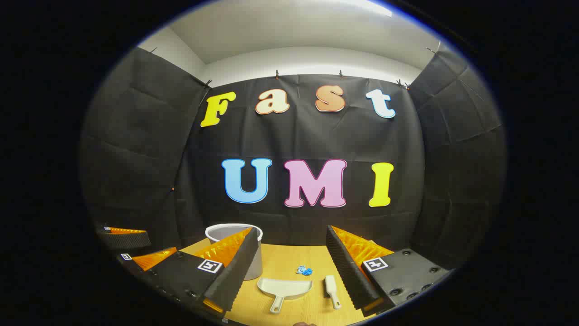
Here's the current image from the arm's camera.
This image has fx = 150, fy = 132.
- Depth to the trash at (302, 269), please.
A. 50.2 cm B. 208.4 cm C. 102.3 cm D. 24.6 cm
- A. 50.2 cm
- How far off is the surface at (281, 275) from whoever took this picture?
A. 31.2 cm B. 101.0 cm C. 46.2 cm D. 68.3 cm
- C. 46.2 cm
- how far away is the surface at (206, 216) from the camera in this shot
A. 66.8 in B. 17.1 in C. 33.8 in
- C. 33.8 in
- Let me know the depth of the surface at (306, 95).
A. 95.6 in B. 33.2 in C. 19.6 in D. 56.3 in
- B. 33.2 in
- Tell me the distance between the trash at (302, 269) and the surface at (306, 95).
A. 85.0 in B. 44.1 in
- B. 44.1 in
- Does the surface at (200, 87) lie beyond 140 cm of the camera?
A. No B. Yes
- A. No
